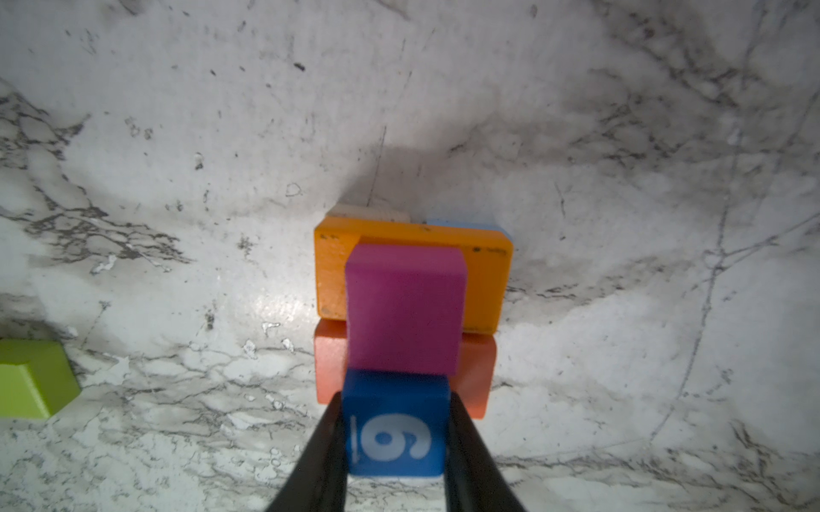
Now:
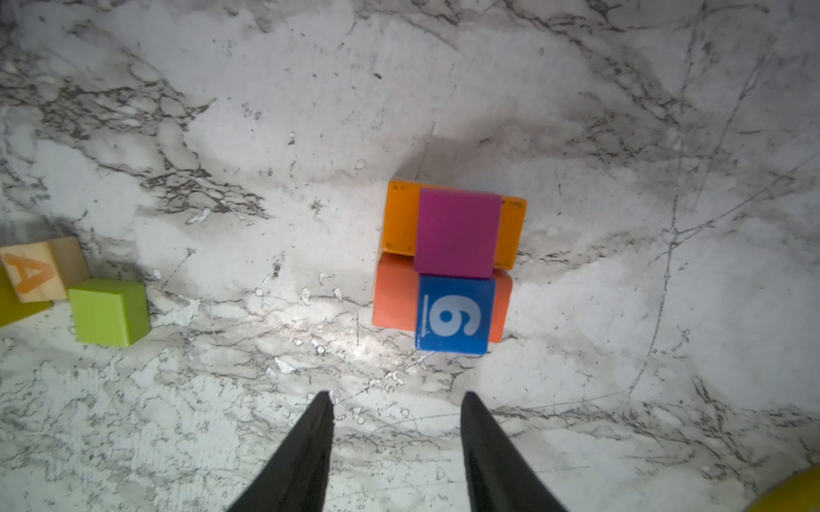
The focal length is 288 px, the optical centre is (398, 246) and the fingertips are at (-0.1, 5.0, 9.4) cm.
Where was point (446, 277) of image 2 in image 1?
[388, 378]
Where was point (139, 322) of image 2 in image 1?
[61, 387]
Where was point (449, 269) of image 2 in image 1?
[395, 363]
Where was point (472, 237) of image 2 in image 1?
[426, 317]
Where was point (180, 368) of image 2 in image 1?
[124, 428]
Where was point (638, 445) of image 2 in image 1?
[659, 491]
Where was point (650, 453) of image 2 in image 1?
[673, 498]
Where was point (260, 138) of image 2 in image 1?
[158, 163]
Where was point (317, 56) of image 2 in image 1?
[211, 44]
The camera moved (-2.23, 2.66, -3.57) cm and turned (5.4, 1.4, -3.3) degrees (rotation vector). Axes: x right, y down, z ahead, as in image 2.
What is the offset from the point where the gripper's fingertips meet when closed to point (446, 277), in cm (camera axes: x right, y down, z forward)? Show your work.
In image 1: (388, 378)
Lens distortion: small
Corrected for the turn = (388, 378) rotated by (-5.4, -1.4, 3.3) degrees = (371, 412)
Disparity in y = 412 − 277 = 135 px
Pixels from centre = 412 − 246 = 166 px
Depth = (focal length × move down − pixels from centre × move ahead) / disparity = (288 × 2.66 − 166 × (-3.57)) / 135 = (766.08 − (-592.62)) / 135 = 1358.7 / 135 = 10.1 cm
Right of the camera = (x − centre x) × depth / focal length = (446 − 398) × 10.1 / 288 = 1.7 cm
Down from the camera = (y − centre y) × depth / focal length = (277 − 246) × 10.1 / 288 = 1.1 cm
Offset = (right, down, depth) − fingertips = (1.7, 1.1, 10.1) − (-0.1, 5.0, 9.4) = (1.8, -3.9, 0.7) cm
Would closing now pinch that exact spot? no
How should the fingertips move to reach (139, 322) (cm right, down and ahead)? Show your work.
In image 1: (61, 387)
Lens distortion: small
Corrected for the turn = (61, 387) rotated by (-5.4, -1.4, 3.3) degrees = (17, 405)
Disparity in x = 17 − 139 = -122 px
Pixels from centre = 17 − 398 = -381 px
Depth = (focal length × move right − pixels from centre × move ahead) / disparity = (288 × (-2.23) − (-381) × (-3.57)) / (-122) = (-642.24 − 1360.17) / (-122) = -2002.41 / (-122) = 16.4 cm
Right of the camera ≈ -14.8 cm
Down from the camera ≈ 4.1 cm
Offset = (right, down, depth) − fingertips = (-14.8, 4.1, 16.4) − (-0.1, 5.0, 9.4) = (-14.7, -0.9, 7.0) cm
Would closing now pinch that exact spot? no
